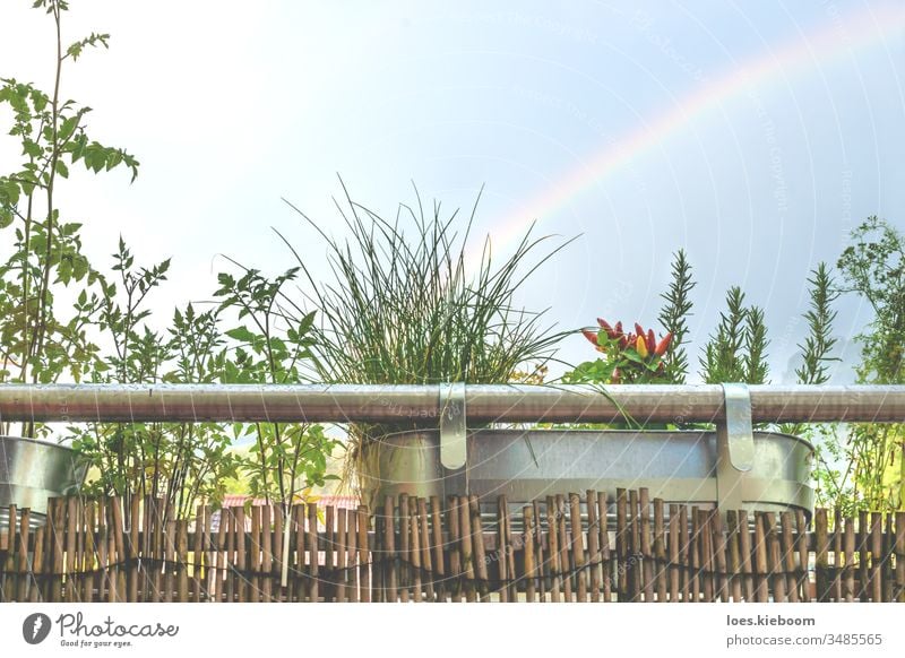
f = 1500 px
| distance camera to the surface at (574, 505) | 1.77 meters |
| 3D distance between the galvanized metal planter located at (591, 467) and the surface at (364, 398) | 0.28 meters |
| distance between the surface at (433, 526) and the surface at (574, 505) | 0.17 meters |
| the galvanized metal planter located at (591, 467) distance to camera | 1.78 meters |
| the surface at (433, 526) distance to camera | 1.76 meters |
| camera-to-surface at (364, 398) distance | 1.79 meters |
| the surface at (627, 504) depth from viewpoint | 1.78 meters |
